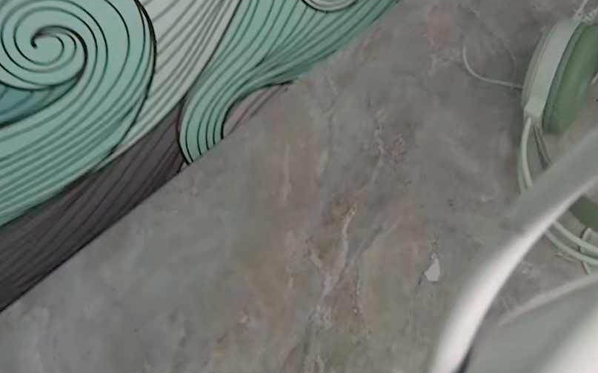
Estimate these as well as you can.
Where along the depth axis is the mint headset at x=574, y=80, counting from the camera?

Approximately 39.3 centimeters.

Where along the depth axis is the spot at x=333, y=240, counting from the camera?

Approximately 52.2 centimeters.

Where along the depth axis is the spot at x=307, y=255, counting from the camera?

Approximately 52.6 centimeters.

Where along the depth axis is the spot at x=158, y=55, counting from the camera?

Approximately 59.8 centimeters.

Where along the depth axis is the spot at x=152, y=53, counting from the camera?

Approximately 59.4 centimeters.

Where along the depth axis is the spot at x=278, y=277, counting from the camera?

Approximately 53.1 centimeters.

